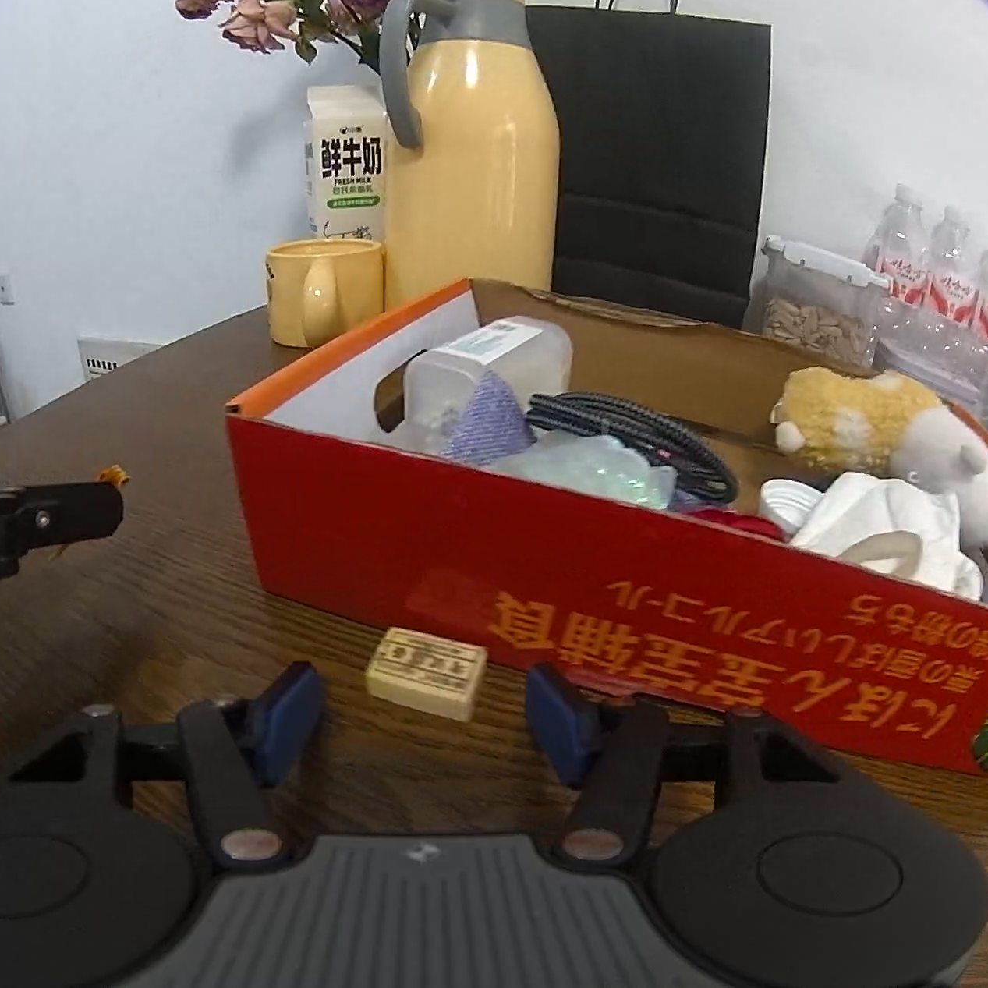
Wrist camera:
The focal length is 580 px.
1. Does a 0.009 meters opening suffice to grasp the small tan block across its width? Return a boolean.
false
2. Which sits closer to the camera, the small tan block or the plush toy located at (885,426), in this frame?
small tan block
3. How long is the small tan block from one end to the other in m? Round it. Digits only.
0.03
